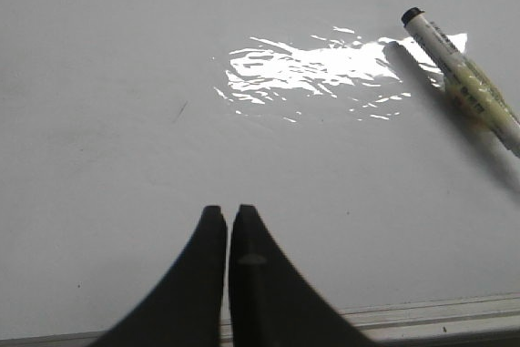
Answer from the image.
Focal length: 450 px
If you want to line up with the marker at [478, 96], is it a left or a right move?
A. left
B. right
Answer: B.
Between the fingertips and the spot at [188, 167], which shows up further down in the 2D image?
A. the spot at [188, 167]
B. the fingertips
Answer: B.
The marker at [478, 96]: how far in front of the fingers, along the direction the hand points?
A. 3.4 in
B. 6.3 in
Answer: B.
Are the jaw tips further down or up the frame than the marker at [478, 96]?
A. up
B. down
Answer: B.
